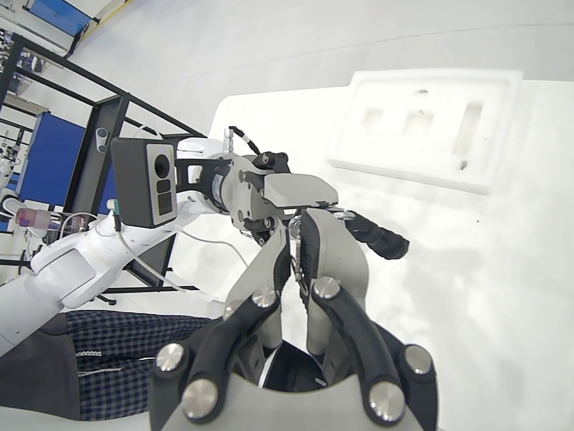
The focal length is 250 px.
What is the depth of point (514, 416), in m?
0.337
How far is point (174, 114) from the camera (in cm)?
201.9
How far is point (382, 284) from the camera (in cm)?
47.0
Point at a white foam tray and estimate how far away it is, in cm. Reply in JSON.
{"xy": [433, 126], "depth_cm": 43.7}
